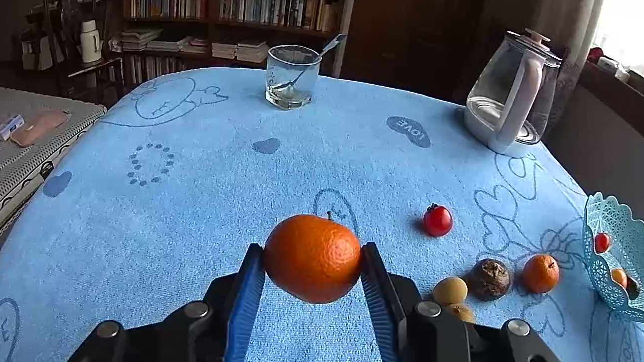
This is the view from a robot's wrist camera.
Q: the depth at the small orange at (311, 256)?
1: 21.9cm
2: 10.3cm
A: 2
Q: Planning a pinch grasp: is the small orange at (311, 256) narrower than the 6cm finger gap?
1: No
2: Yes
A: 2
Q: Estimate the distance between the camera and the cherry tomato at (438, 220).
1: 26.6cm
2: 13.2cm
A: 1
